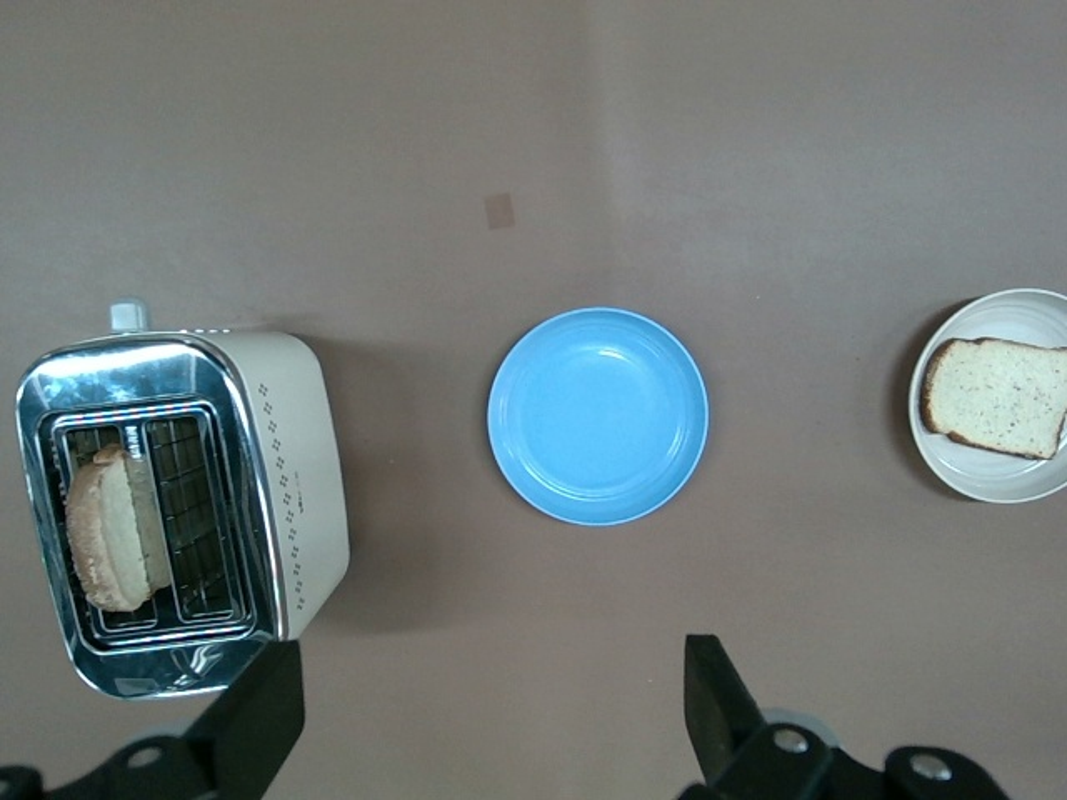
1. Relative to the camera, where is the toaster? Axes are x right, y down, z forward; units are cm.
(-20.6, 0.4, 41.6)
2. Give the slice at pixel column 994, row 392's coordinates in the camera frame, in cm, with axes x right, y down, z forward.
(42.0, -1.3, 59.0)
